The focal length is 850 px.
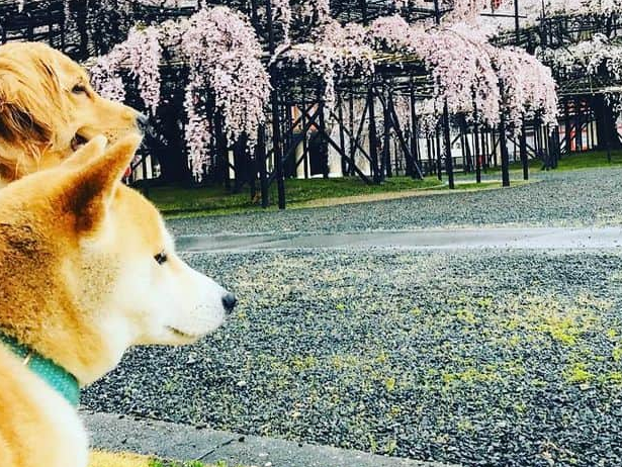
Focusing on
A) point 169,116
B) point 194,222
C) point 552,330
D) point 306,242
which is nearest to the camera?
point 552,330

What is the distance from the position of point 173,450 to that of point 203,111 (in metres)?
14.8

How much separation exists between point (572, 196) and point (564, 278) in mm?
9238

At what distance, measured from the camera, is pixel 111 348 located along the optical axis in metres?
1.84

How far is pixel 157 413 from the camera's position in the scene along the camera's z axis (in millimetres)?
4354

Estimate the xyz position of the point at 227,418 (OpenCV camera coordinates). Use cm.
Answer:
(-40, 88, 410)

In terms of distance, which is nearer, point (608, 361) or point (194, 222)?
point (608, 361)

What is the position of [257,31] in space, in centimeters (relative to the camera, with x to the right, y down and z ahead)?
(-114, -428, 1794)

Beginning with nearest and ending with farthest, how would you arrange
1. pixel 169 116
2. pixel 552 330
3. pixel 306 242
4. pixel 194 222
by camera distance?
1. pixel 552 330
2. pixel 306 242
3. pixel 194 222
4. pixel 169 116

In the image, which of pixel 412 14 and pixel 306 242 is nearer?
pixel 306 242

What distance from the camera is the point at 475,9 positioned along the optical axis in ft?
84.2

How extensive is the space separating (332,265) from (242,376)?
3860 mm

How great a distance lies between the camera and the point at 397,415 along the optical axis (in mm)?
3905

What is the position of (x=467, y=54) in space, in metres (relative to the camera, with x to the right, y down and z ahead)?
(3.58, -4.10, 19.41)

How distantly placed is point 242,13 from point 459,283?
42.4ft

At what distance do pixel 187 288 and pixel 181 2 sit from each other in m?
18.1

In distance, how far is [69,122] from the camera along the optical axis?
2914 millimetres

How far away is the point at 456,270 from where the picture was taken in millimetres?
7833

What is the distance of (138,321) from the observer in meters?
1.94

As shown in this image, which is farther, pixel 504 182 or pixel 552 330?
pixel 504 182

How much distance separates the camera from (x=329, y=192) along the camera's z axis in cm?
1969

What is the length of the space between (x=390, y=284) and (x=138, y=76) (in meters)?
10.8

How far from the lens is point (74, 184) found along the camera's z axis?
162cm
